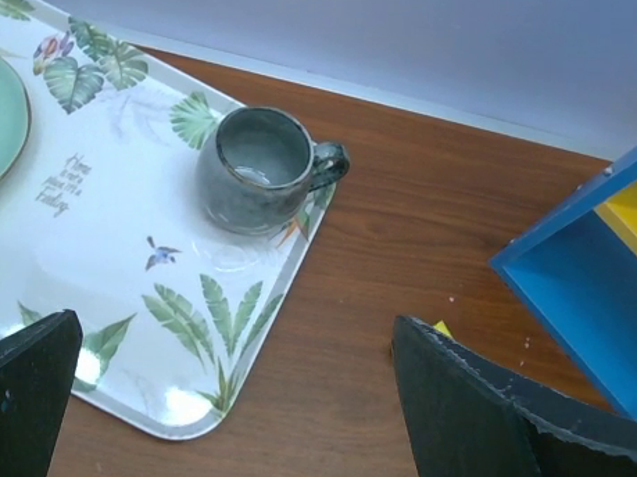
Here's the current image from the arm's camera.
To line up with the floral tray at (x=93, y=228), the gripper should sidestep left.
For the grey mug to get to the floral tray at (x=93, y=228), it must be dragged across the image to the left.
